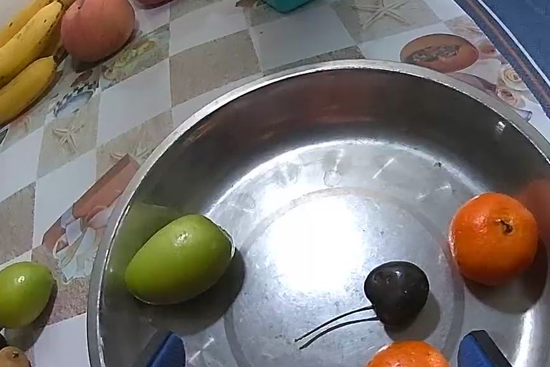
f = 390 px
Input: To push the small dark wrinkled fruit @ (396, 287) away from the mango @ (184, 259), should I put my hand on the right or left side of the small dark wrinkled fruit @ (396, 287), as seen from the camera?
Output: left
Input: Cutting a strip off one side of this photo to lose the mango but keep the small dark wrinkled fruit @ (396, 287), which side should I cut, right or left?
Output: left
